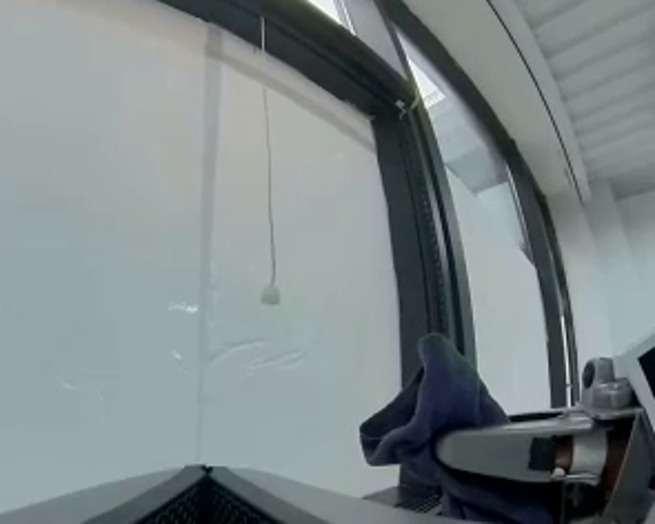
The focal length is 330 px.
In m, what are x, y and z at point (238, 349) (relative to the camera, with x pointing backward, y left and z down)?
(-0.348, 0.093, 0.095)

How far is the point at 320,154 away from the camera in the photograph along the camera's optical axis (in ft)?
1.918

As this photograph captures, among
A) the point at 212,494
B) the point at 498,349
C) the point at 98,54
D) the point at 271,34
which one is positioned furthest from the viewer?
the point at 498,349

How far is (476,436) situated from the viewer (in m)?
0.198

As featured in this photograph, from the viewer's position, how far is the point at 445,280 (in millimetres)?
607

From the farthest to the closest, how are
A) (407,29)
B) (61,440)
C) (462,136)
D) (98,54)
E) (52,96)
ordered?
(462,136) > (407,29) > (98,54) > (52,96) > (61,440)

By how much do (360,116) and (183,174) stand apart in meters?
0.502

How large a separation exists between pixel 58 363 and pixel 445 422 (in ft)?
0.973

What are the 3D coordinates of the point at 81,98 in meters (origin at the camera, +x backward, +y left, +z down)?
(-0.290, 0.252, -0.196)

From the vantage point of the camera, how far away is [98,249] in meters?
0.261

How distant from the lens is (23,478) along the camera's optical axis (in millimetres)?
153

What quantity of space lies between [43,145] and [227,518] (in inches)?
14.01

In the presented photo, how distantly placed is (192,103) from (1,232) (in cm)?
29.6

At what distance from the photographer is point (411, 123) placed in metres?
0.720

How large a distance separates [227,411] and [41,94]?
402mm

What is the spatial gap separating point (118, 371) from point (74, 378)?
41 millimetres

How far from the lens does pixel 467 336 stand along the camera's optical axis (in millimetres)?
600

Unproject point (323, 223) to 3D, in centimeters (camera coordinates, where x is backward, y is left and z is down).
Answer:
(-52.8, 0.6, -5.9)

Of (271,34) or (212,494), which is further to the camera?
(271,34)

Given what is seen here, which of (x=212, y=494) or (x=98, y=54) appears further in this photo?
(x=98, y=54)

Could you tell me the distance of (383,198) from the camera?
0.700m

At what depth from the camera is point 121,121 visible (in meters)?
0.319
